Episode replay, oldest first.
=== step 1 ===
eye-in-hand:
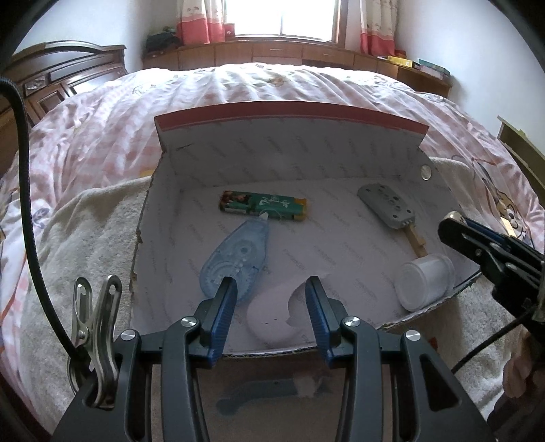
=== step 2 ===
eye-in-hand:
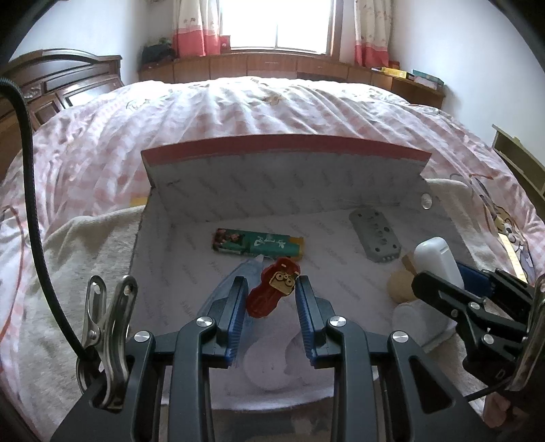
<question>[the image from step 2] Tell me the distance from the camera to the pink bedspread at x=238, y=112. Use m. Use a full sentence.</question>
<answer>The pink bedspread at x=238, y=112 sits 0.331m from the camera.</answer>
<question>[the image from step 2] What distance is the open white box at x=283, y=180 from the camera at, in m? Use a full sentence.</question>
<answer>Looking through the camera, the open white box at x=283, y=180 is about 0.181m away.</answer>
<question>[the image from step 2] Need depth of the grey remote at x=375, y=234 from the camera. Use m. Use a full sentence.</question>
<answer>The grey remote at x=375, y=234 has a depth from the camera of 0.199m.</answer>
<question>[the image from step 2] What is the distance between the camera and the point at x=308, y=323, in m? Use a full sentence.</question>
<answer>From the lens, the point at x=308, y=323 is about 0.081m away.</answer>
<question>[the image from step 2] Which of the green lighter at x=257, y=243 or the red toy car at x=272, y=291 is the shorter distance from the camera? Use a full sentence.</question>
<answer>In the depth comparison of the green lighter at x=257, y=243 and the red toy car at x=272, y=291, the closer one is the red toy car.</answer>
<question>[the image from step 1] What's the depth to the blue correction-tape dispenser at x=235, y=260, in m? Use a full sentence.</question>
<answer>From where the picture was taken, the blue correction-tape dispenser at x=235, y=260 is about 0.154m away.</answer>
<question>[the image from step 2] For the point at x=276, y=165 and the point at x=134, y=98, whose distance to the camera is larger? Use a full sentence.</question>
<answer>Of the pair the point at x=276, y=165 and the point at x=134, y=98, the one farther out is the point at x=134, y=98.</answer>
